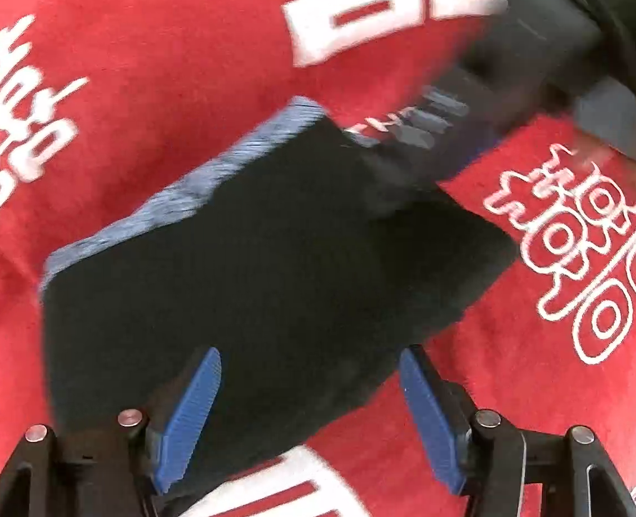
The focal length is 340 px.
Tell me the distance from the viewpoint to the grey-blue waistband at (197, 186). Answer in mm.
232 mm
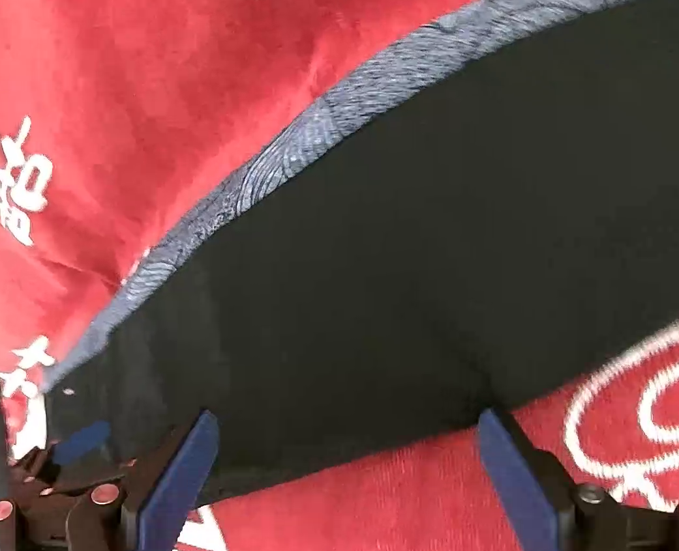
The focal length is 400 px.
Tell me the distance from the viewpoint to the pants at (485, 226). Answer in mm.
149 mm
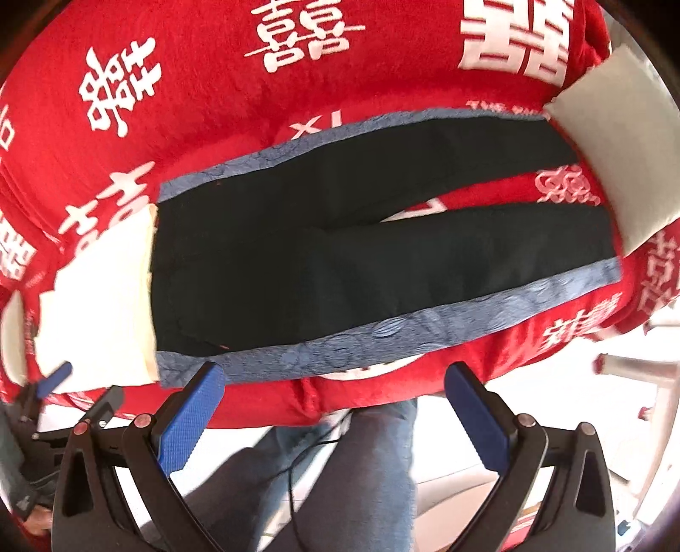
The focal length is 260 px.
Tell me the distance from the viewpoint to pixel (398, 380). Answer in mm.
336 mm
